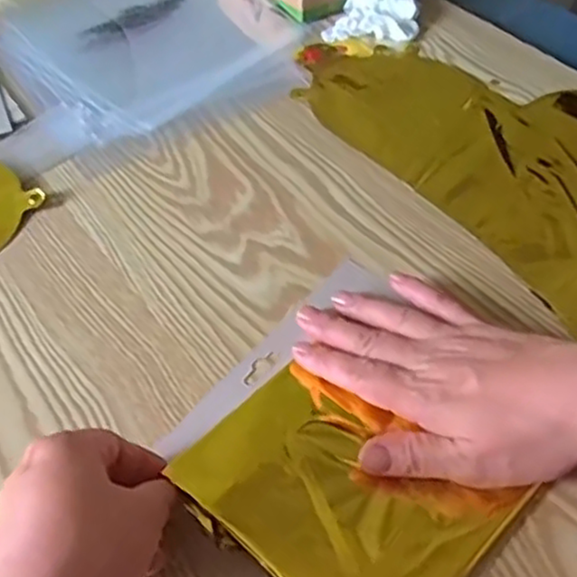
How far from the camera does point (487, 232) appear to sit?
47.3 cm

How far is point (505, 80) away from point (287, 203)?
0.740 ft

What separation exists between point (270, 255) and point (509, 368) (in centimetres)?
17.5

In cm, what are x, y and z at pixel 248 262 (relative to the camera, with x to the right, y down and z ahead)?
(-2.6, -1.7, 45.8)

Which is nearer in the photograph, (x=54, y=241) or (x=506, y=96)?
(x=54, y=241)

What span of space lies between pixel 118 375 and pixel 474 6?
48.5cm

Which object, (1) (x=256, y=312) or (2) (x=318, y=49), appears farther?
(2) (x=318, y=49)

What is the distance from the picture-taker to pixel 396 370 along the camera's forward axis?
375 millimetres

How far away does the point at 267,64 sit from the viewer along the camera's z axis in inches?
24.11

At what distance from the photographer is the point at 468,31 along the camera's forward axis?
2.067 feet

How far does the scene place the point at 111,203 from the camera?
1.625 ft

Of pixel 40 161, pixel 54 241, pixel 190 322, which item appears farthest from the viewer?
pixel 40 161

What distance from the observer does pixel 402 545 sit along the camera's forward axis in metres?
0.341

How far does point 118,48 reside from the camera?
61.5 cm

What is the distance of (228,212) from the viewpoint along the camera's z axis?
48.9 centimetres

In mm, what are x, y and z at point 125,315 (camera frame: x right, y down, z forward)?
(-99, 16, 433)

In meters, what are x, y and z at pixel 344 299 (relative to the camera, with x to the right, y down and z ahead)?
(0.033, 0.007, 0.425)

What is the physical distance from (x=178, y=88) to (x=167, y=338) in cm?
25.0

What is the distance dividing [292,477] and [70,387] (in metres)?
0.140

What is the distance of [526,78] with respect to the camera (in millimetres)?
582

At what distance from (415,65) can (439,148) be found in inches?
3.97

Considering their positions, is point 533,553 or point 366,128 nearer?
point 533,553

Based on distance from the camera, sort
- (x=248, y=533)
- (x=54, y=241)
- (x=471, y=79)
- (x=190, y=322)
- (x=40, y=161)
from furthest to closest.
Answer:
(x=471, y=79)
(x=40, y=161)
(x=54, y=241)
(x=190, y=322)
(x=248, y=533)
